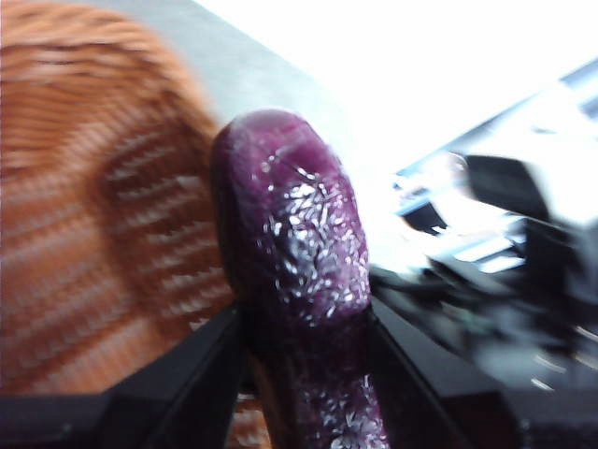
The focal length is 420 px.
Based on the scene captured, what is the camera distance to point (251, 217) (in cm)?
10.9

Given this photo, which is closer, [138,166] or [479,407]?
[479,407]

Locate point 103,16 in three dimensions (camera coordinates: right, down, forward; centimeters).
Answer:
(-9.0, -9.2, 18.8)

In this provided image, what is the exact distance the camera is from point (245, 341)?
0.128 metres

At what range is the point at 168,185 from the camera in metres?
0.234

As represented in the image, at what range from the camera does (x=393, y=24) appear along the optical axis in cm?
86.1

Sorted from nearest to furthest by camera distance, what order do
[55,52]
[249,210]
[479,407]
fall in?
[479,407], [249,210], [55,52]

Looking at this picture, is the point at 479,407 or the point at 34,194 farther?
the point at 34,194

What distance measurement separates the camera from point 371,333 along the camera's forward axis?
118mm

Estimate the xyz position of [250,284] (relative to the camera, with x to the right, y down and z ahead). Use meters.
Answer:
(-0.015, 0.016, 0.113)

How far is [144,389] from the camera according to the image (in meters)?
0.080

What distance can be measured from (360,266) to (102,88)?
16.4 centimetres

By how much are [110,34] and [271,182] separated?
0.135m

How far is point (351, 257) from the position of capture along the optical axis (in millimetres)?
118

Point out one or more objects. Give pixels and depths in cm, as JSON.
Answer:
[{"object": "eggplant", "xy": [294, 282], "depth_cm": 11.1}]

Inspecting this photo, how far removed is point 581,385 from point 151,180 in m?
0.252

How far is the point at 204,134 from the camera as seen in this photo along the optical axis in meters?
0.220

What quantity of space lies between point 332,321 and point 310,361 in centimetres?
1.2
